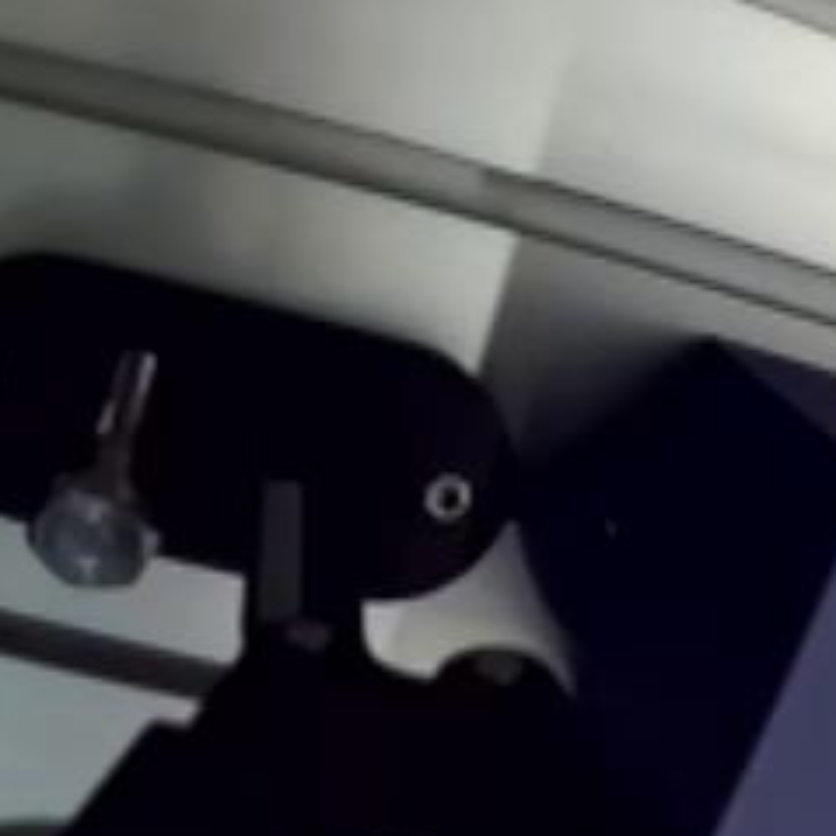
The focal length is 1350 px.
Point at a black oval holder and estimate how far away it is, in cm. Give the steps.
Position in the image: (306, 404)
Opposite edges: (179, 556), (242, 302)
Span in the image = √((242 − 179)² + (556 − 302)²) = 262 px
True span ≈ 4.3 cm
Distance = focal length × true span / span in the image = 1350 × 4.3 / 262 = 22.2 cm
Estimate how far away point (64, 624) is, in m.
0.243
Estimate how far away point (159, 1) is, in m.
0.211
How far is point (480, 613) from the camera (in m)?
0.245
